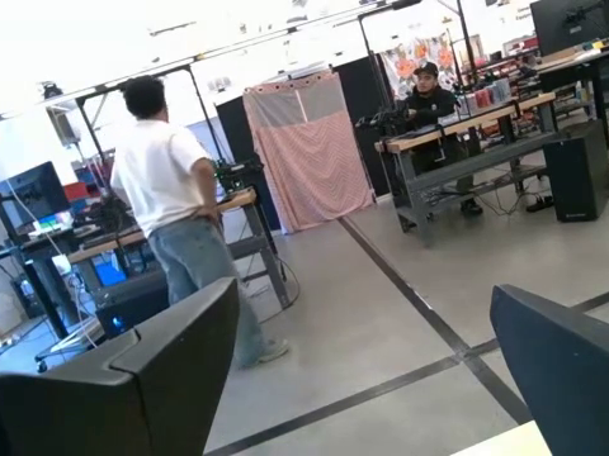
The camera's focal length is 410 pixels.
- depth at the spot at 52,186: 317 centimeters
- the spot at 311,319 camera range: 264 centimeters
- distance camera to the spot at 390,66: 470 centimeters
